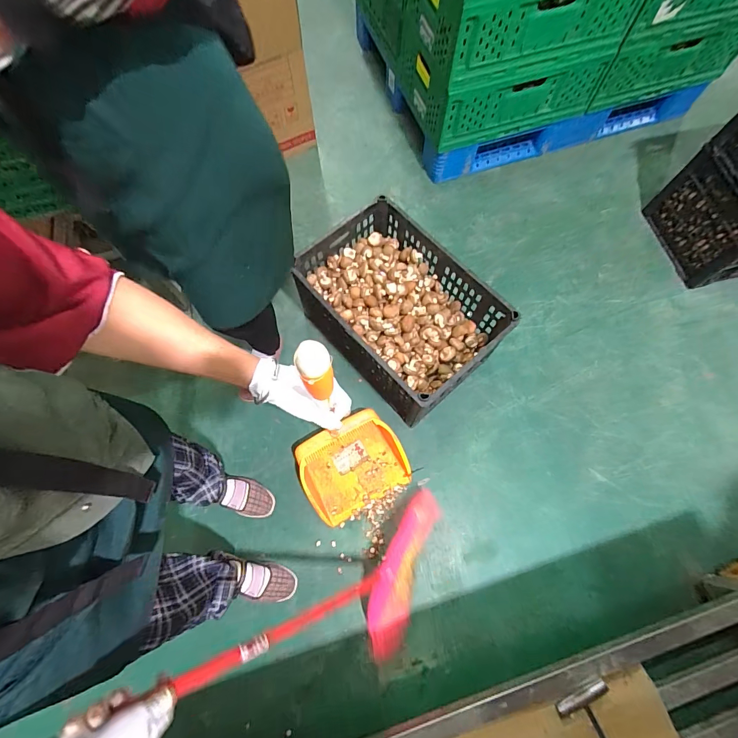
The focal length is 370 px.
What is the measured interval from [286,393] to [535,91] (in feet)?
4.335

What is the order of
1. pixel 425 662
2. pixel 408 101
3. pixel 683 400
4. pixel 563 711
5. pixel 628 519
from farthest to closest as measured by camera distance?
1. pixel 408 101
2. pixel 683 400
3. pixel 628 519
4. pixel 425 662
5. pixel 563 711

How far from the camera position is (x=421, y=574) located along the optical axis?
100.4 cm

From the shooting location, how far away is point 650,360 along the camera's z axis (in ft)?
3.969

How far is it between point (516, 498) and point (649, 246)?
3.469 ft

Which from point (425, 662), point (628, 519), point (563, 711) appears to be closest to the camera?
point (563, 711)

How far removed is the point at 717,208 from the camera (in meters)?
1.137

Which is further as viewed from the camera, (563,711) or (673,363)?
(673,363)

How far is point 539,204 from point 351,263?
789 millimetres

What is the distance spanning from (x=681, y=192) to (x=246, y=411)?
1602 mm

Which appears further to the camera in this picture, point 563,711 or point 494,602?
point 494,602

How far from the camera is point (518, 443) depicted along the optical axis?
1.130 meters

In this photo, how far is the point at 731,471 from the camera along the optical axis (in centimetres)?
113.5

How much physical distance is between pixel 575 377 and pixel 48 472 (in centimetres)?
129.3

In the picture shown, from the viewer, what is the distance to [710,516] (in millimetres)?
1077

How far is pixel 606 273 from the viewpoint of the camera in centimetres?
131.7

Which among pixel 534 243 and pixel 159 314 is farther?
pixel 534 243

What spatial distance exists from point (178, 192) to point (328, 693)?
1.144 meters

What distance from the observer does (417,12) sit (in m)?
1.133

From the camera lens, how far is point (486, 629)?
3.174 feet

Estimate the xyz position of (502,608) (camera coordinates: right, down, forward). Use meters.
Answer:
(0.361, 0.648, 1.006)

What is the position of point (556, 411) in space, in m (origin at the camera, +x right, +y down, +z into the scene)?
(0.594, 0.133, 1.176)

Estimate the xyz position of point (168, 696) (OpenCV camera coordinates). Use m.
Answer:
(-0.242, 0.394, 0.447)
